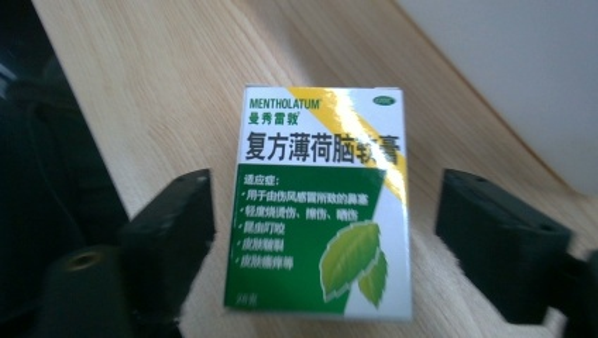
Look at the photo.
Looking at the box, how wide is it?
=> Approximately 4.5 cm
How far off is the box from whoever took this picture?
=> Approximately 7.7 cm
